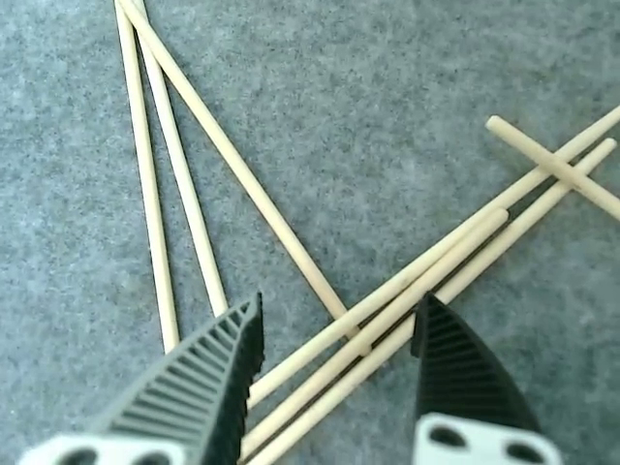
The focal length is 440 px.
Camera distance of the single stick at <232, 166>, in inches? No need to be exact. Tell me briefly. The camera is separated from the single stick at <232, 166> by 5 inches.
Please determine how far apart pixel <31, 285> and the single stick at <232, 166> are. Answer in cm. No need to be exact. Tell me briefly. Measured in 3D, the distance from pixel <31, 285> to the single stick at <232, 166> is 8 centimetres.
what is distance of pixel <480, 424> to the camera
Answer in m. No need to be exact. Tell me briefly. The distance from the camera to pixel <480, 424> is 0.08 metres.
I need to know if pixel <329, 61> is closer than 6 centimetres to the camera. no
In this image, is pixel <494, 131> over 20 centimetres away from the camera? no
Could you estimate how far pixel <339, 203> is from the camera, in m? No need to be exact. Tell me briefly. The camera sees pixel <339, 203> at a depth of 0.14 metres.
